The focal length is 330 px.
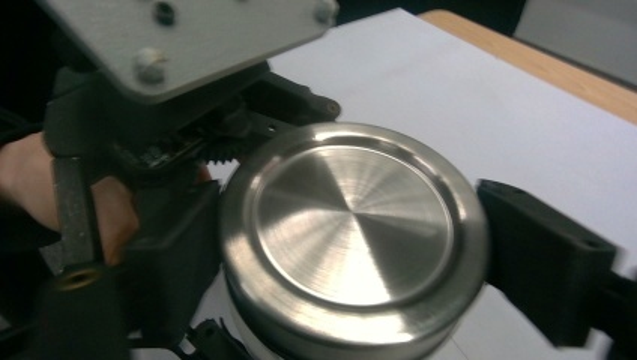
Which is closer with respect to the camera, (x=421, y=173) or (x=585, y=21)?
(x=421, y=173)

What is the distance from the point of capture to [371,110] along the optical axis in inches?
13.97

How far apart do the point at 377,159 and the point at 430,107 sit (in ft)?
0.969

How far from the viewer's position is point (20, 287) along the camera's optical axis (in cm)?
38.0

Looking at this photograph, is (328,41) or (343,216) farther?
(328,41)

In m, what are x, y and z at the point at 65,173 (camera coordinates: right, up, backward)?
(-0.072, 0.002, -0.092)

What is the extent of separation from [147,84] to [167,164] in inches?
1.77

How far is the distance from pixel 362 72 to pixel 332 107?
27.9 cm

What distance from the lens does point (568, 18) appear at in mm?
1418

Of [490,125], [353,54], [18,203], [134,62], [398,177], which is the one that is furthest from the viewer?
[353,54]

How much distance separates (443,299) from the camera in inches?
2.73

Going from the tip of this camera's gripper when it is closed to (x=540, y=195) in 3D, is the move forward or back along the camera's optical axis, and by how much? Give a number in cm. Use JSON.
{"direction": "forward", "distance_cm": 15.9}

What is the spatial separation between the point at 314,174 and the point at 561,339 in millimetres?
65

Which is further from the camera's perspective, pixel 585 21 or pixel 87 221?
pixel 585 21

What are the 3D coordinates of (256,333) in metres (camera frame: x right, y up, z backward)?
(-0.013, -0.034, -0.071)

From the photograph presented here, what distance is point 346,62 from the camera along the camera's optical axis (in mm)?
420

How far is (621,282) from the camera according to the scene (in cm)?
6.4

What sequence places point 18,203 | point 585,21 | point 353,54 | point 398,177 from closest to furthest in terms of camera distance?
1. point 398,177
2. point 18,203
3. point 353,54
4. point 585,21

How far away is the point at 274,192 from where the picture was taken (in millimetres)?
83

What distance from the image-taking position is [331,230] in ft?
0.255

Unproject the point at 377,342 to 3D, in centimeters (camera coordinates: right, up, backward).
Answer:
(1.2, -3.2, -6.3)

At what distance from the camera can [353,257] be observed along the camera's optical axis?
2.91 inches

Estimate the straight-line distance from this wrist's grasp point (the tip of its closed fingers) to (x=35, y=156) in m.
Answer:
0.134

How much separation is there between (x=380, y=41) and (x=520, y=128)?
0.736ft

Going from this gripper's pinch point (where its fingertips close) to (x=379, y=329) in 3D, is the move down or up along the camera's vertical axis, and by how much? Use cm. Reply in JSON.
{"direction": "down", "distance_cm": 2.3}

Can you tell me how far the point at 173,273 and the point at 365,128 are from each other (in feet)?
0.208

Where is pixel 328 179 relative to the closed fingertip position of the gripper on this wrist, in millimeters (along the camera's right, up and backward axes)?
(-6, 7, 26)
